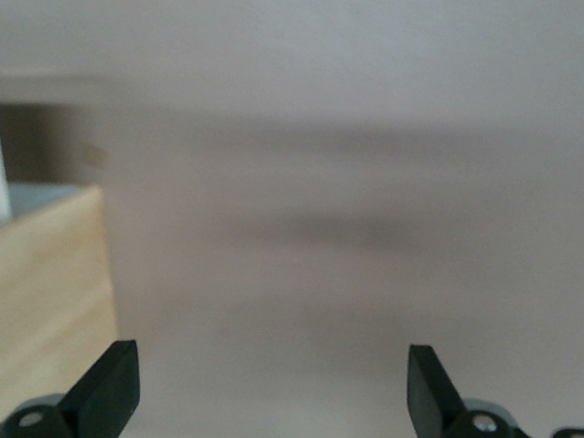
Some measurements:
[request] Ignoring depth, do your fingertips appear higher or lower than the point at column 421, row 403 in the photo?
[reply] higher
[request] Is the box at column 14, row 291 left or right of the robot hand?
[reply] left
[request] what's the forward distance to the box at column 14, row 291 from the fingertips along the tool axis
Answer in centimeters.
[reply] 21.1
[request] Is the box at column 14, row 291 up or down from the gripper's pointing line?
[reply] down
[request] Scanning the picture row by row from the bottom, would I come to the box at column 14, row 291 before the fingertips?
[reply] no
